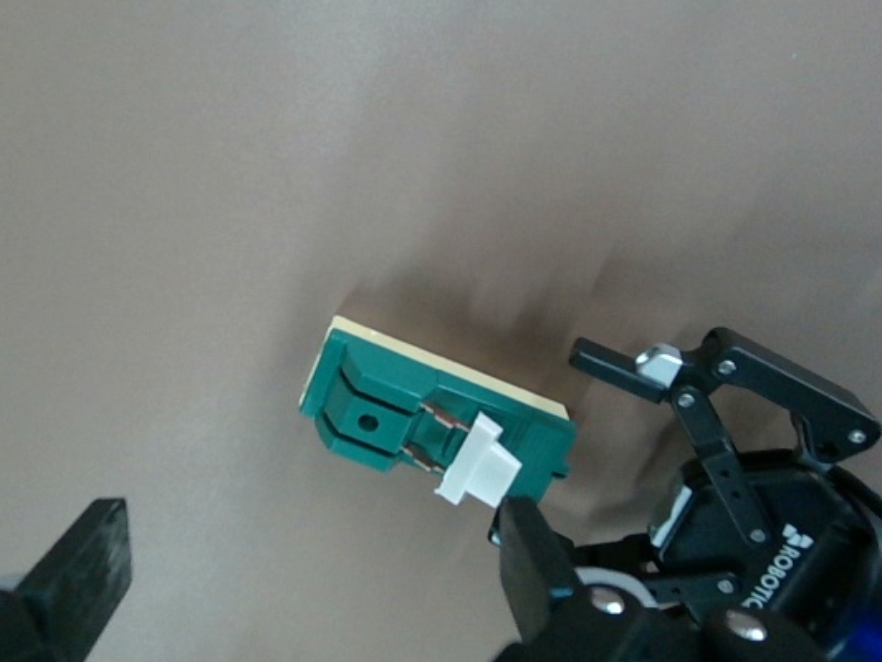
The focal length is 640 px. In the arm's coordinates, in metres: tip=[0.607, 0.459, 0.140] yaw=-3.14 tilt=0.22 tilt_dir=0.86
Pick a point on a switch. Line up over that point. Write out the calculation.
Switch: pixel (402, 407)
Where the gripper would land: (367, 350)
Gap right in the picture ≈ 0.017 m
Gap up in the picture ≈ -0.019 m
Picture right, in the arm's axes = (cos(yaw), sin(yaw)) = (cos(-3.14), sin(-3.14)) = (-1.000, -0.002)
Picture up, in the arm's axes = (-sin(yaw), cos(yaw)) = (0.002, -1.000)
Move = gap right · picture right + gap up · picture up = 0.017 · (-1.000, -0.002) + (-0.019) · (0.002, -1.000) = (-0.017, 0.019) m
Goal = tip + move = (0.607, 0.459) + (-0.017, 0.019) = (0.590, 0.478) m
Length of the move = √((-0.017)² + 0.019²) = 0.025 m
Already lined up (within 0.02 m)? 0.025 ≥ 0.02, so no
